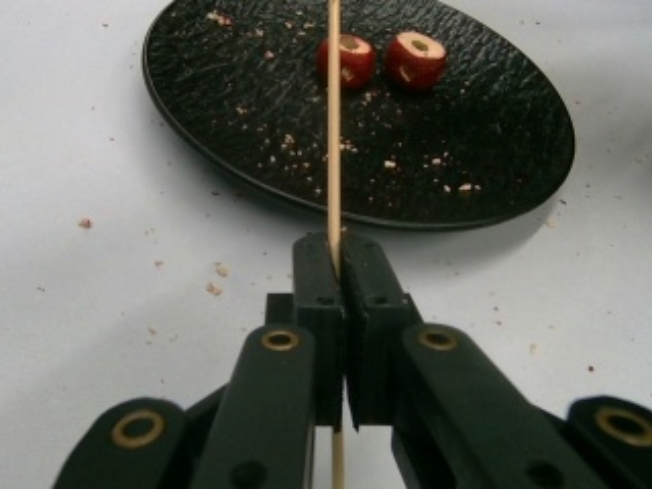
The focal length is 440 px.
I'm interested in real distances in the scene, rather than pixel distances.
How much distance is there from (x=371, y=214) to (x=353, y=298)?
0.079 m

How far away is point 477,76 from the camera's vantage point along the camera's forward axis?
9.97 inches

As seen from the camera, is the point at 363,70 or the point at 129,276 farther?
the point at 363,70

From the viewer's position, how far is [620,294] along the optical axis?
0.191 metres

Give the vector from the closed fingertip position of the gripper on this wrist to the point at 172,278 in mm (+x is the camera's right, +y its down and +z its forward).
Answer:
(-53, 5, 35)

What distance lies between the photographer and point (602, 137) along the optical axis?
26.7 cm

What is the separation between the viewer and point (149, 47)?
0.189 m

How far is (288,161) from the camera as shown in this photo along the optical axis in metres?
0.175

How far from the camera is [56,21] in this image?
22.8cm

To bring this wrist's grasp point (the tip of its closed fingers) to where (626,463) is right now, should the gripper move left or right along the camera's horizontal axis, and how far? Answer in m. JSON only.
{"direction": "right", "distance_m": 0.034}

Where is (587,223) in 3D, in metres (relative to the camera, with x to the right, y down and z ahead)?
(0.121, -0.010, 0.216)

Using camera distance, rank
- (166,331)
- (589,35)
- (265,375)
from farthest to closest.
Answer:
(589,35), (166,331), (265,375)

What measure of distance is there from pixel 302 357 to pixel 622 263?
7.49 inches

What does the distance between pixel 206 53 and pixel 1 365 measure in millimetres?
161

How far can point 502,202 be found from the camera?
178mm

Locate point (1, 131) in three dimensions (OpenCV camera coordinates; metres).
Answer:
(-0.136, -0.047, 0.171)

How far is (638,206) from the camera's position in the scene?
0.232 meters

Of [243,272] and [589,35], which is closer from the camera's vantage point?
[243,272]

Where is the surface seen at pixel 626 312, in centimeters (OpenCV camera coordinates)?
(11.9, 2.7, 18.6)

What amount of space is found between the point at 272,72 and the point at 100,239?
0.122 metres

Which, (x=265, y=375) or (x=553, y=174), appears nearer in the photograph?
(x=265, y=375)

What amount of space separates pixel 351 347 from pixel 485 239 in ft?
0.431

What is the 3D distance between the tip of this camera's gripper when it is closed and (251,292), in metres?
0.048

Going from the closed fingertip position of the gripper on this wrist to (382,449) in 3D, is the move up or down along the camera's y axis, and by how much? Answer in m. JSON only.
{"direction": "down", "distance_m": 0.052}

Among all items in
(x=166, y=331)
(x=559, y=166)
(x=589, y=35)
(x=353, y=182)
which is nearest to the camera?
(x=166, y=331)

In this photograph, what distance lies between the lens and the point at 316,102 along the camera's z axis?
21.4 centimetres

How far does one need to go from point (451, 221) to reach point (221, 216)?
3.39 inches
